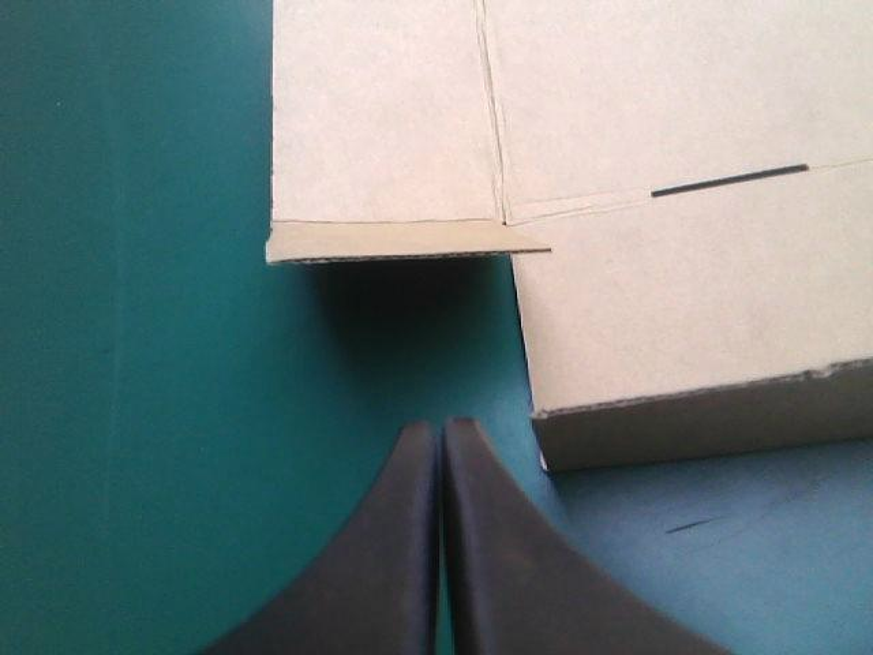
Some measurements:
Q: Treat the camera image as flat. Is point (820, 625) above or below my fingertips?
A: below
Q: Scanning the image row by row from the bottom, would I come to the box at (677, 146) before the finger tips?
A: no
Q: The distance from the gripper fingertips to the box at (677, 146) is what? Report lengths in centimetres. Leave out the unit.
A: 20.9
